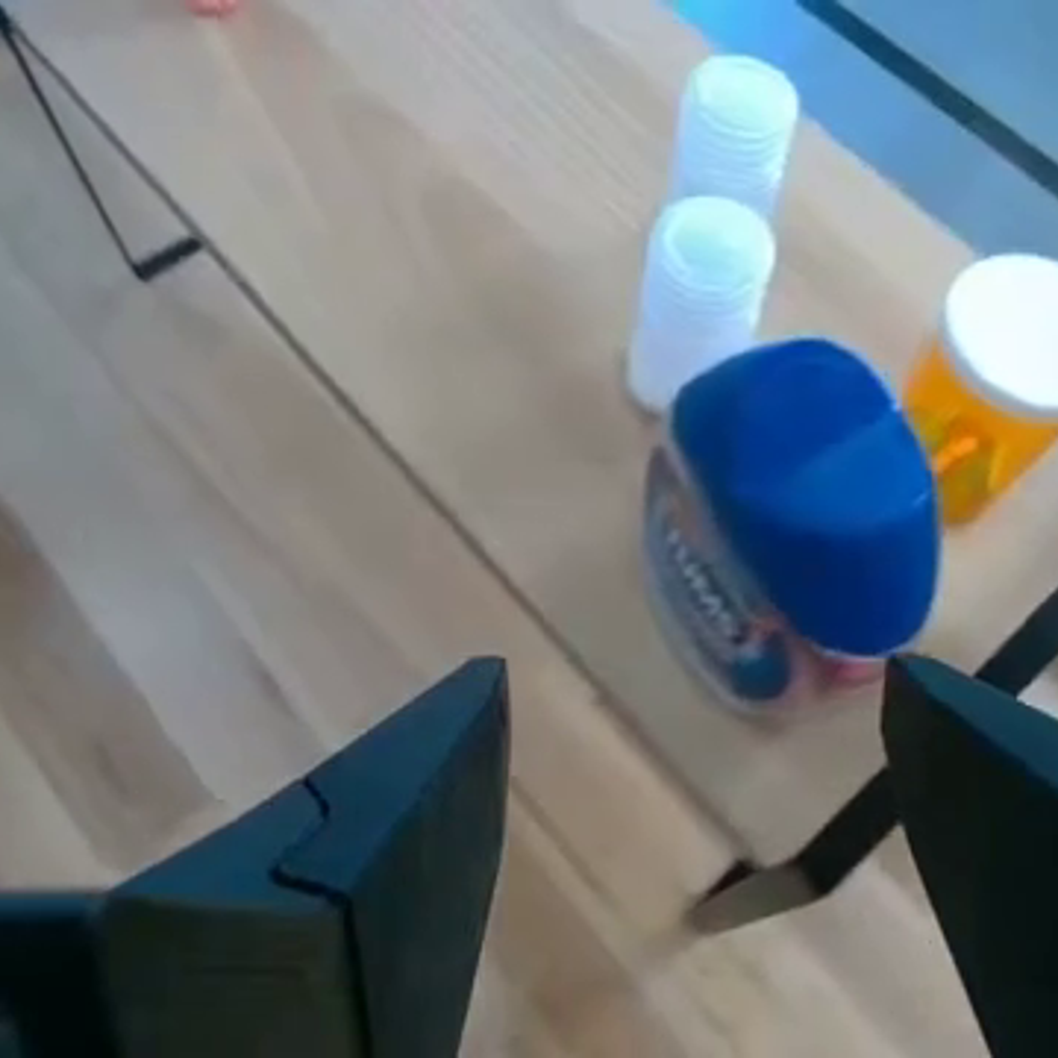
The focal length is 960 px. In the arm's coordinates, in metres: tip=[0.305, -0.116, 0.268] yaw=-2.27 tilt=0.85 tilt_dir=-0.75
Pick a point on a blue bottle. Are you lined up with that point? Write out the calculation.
Blue bottle: pixel (789, 501)
Going straight down, the gripper lands at: (611, 932)
Gap right in the image ≈ 0.022 m
Gap up in the image ≈ 0.050 m
Image right, in the arm's axes = (cos(yaw), sin(yaw)) = (cos(-2.27), sin(-2.27)) = (-0.644, -0.765)
Image up, in the arm's axes = (-sin(yaw), cos(yaw)) = (0.765, -0.644)
Move = gap right × image right + gap up × image up = 0.022 × (-0.644, -0.765) + 0.050 × (0.765, -0.644) = (0.024, -0.049) m
New position = tip + move = (0.305, -0.116) + (0.024, -0.049) = (0.329, -0.165) m
Distance to move = √(0.024² + (-0.049)²) = 0.055 m
Lined up (within 0.02 m)? 0.055 ≥ 0.02, so no
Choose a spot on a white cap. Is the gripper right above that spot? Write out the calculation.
White cap: pixel (1035, 333)
Going straight down, the gripper lands at: (611, 932)
Gap right in the image ≈ 0.091 m
Gap up in the image ≈ 0.111 m
Image right, in the arm's axes = (cos(yaw), sin(yaw)) = (cos(-2.27), sin(-2.27)) = (-0.644, -0.765)
Image up, in the arm's axes = (-sin(yaw), cos(yaw)) = (0.765, -0.644)
Move = gap right × image right + gap up × image up = 0.091 × (-0.644, -0.765) + 0.111 × (0.765, -0.644) = (0.026, -0.141) m
New position = tip + move = (0.305, -0.116) + (0.026, -0.141) = (0.331, -0.257) m
Distance to move = √(0.026² + (-0.141)²) = 0.143 m
Lined up (within 0.02 m)? 0.143 ≥ 0.02, so no
